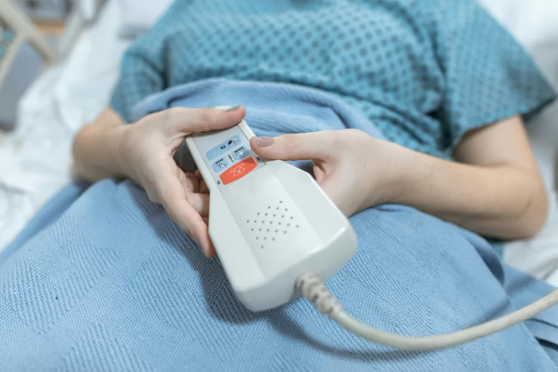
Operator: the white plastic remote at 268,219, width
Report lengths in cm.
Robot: Looks like 9.3 centimeters.
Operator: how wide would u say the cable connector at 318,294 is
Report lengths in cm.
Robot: About 1.5 centimeters, judging by the image.
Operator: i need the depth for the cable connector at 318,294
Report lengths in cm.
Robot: About 37.7 centimeters from the camera.
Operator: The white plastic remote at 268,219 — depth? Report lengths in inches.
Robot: Looks like 15.8 inches.
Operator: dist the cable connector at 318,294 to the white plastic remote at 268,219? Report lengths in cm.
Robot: Looks like 6.8 centimeters.
